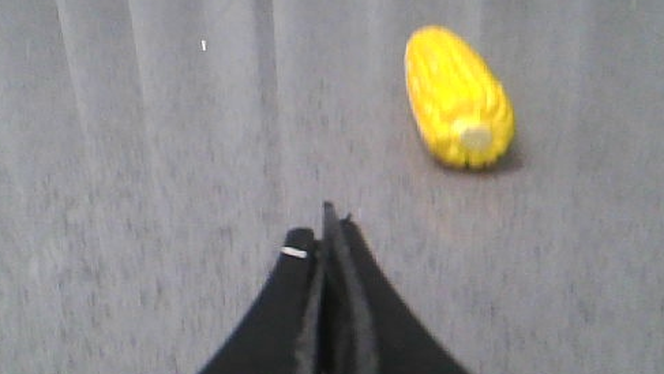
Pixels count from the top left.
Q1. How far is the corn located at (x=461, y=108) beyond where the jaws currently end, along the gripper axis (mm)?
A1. The corn located at (x=461, y=108) is 235 mm ahead.

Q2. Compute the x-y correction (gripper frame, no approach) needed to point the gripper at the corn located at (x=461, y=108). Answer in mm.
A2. Shift 74 mm to the right and 62 mm down.

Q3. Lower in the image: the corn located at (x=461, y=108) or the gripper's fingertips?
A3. The gripper's fingertips are lower in the image.

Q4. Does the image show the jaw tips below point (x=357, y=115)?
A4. Yes.

